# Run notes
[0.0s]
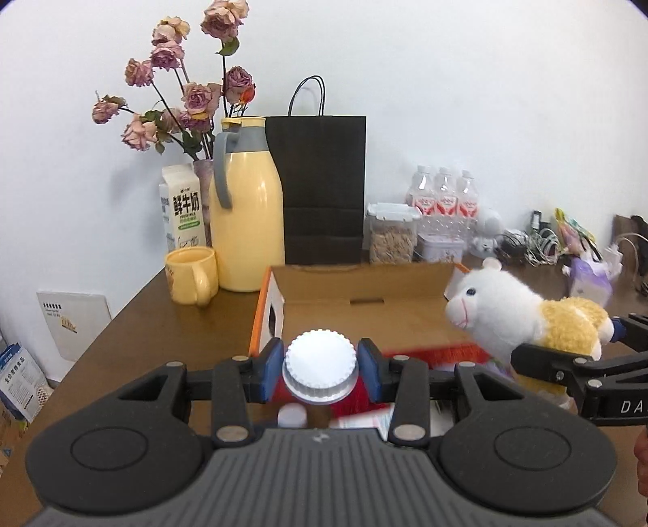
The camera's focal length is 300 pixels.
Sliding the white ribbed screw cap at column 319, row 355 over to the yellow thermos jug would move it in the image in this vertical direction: up.
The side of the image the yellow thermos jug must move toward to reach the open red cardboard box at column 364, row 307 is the right.
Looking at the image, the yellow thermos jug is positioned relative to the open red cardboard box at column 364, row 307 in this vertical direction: up.
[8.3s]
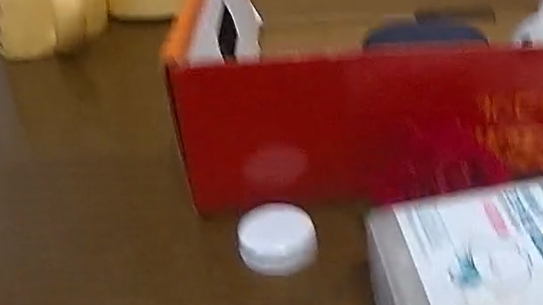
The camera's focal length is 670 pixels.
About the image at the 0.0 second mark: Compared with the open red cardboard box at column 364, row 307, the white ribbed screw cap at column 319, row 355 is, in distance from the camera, closer.
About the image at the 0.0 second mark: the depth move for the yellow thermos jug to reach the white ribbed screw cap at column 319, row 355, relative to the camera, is closer
